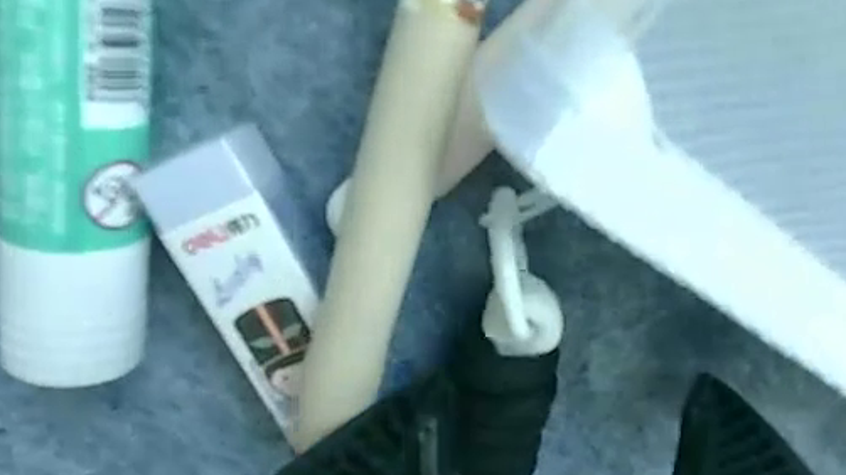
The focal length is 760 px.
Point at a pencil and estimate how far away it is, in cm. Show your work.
Position in the image: (396, 137)
Edges: (362, 137), (439, 158)
Size in the image = sqrt((439 - 362)^2 + (158 - 137)^2) = 80 px
Actual size ≈ 1.1 cm
Depth = focal length * actual size / size in the image = 760 * 1.1 / 80 = 10.5 cm
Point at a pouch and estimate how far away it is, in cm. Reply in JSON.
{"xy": [823, 103], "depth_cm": 11.0}
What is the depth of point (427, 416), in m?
0.110
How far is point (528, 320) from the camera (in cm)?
11.1
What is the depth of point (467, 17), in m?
0.099
